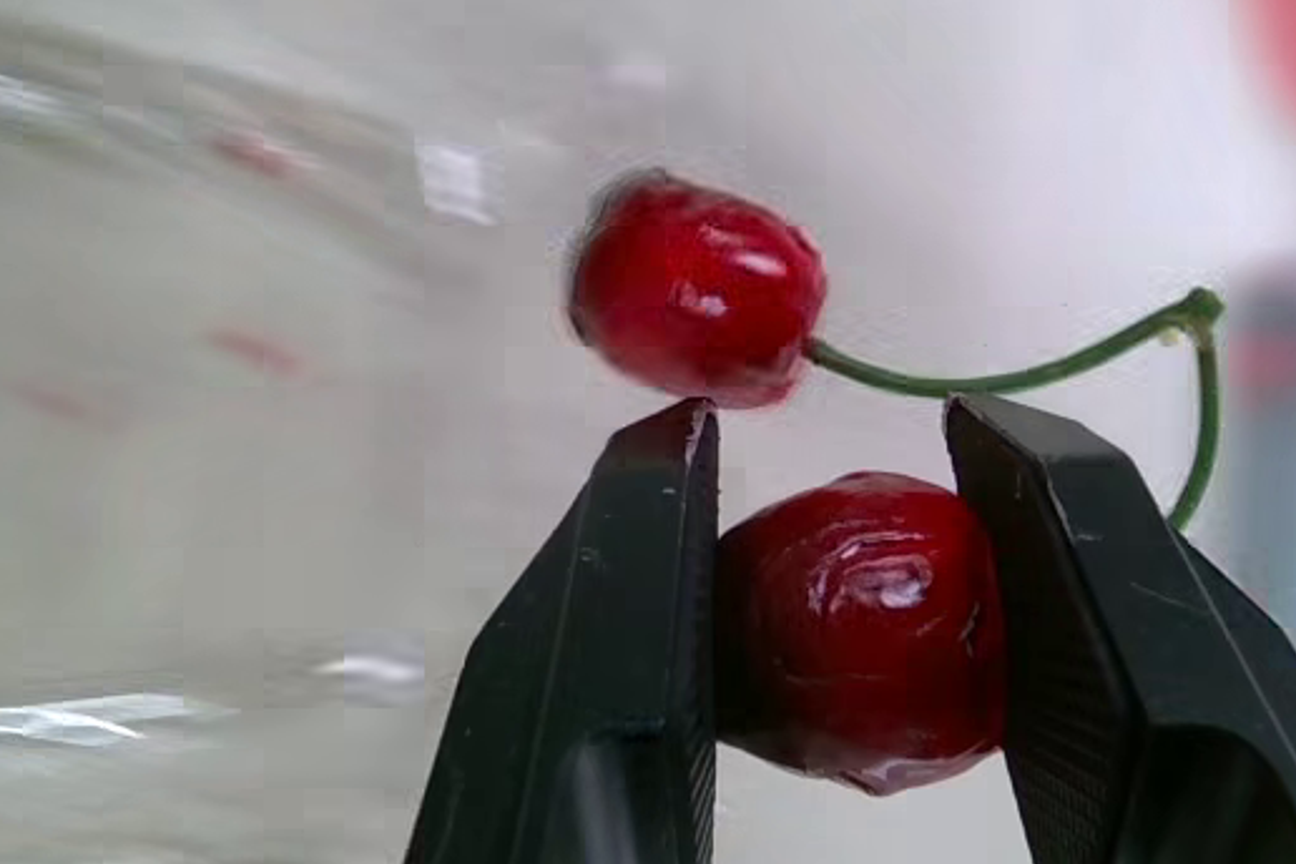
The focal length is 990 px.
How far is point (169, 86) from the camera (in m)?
0.187
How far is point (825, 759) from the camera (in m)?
0.078
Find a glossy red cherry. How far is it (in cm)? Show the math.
Pixel: (860, 616)
Edges: (860, 473), (860, 787)
Size in the image = 787 - 473 = 314 px
True size ~ 2.6 cm
Depth = focal length * true size / size in the image = 990 * 2.6 / 314 = 8.2 cm
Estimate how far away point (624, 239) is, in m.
0.093
